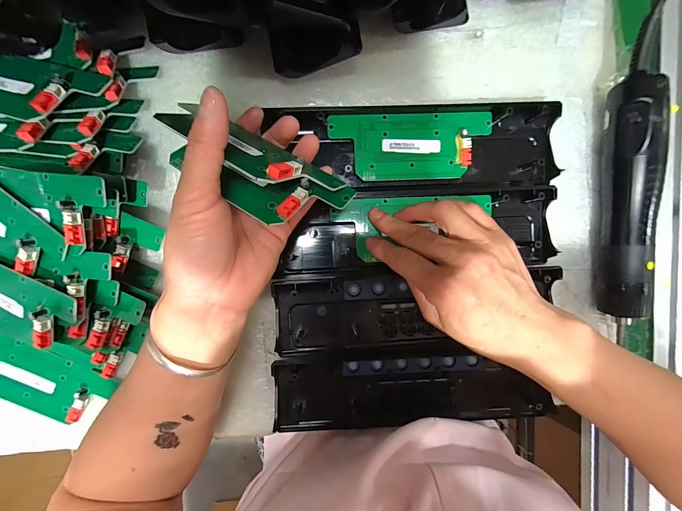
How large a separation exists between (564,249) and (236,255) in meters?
0.290

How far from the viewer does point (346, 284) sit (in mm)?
253

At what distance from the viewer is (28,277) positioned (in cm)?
20.1

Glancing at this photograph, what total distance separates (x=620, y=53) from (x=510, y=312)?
27.5cm

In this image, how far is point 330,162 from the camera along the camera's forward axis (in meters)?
0.247

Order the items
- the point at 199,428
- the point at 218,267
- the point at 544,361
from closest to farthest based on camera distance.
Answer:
the point at 218,267
the point at 544,361
the point at 199,428

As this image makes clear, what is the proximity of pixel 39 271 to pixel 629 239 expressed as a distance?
46.7cm

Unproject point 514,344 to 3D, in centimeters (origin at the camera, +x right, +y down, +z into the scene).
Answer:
(11.2, 5.8, 18.5)

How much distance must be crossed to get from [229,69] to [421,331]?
11.01 inches

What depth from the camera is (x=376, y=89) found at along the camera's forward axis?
0.819ft

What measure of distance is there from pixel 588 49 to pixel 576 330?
0.252 meters

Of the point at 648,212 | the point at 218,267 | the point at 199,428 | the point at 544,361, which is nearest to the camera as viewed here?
the point at 218,267

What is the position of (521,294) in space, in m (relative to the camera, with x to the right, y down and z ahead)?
(0.118, 0.025, 0.187)

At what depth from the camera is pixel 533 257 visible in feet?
0.861

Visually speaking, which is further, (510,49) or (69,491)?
(510,49)

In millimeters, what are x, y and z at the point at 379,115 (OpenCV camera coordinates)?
(33, -117, 240)

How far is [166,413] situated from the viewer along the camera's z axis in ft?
0.619

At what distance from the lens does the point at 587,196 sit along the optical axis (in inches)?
10.40

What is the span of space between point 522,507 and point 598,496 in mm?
355

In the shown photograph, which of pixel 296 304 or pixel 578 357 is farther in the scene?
pixel 296 304

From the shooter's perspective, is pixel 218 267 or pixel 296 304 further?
pixel 296 304

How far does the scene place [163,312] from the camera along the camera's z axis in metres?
0.166

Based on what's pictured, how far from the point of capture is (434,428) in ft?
0.729
